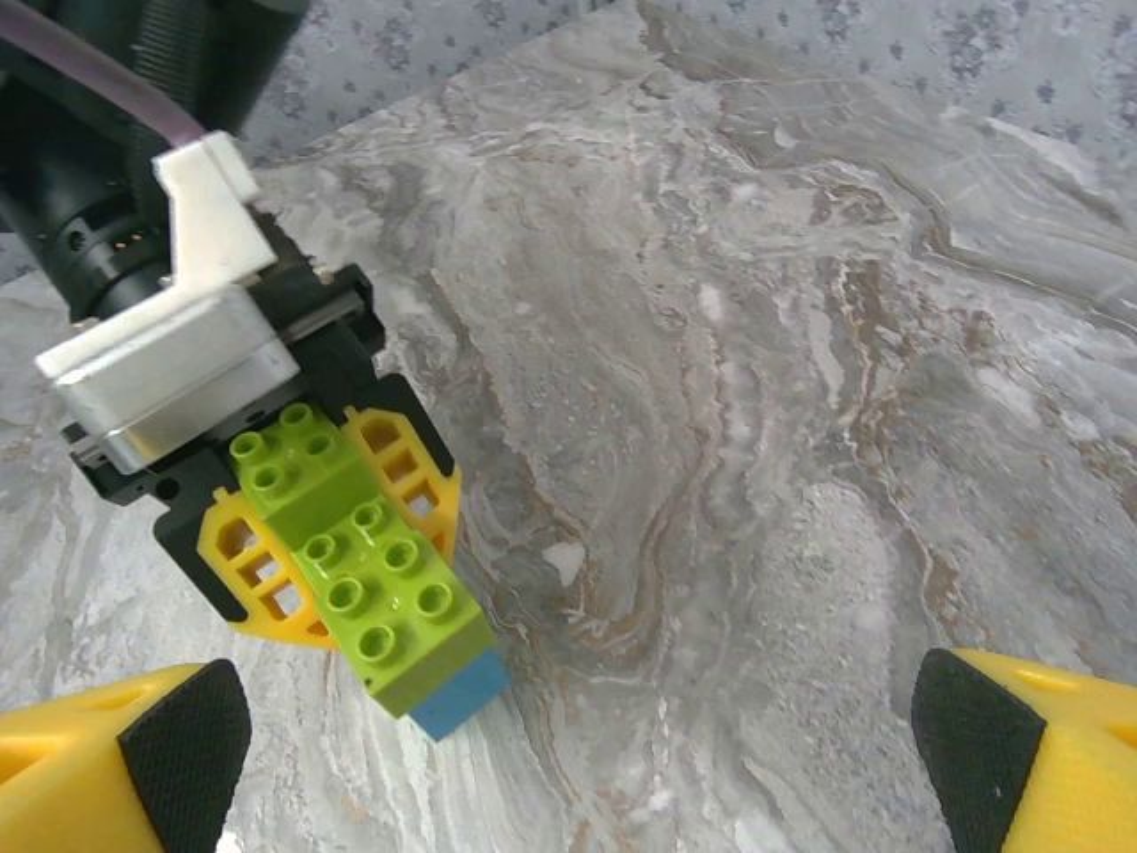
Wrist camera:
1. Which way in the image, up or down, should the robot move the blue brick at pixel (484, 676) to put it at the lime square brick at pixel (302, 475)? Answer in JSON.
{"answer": "up"}
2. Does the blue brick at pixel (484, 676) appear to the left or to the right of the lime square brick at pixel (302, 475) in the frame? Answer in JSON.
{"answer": "right"}
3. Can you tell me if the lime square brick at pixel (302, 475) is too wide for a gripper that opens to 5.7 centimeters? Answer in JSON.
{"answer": false}
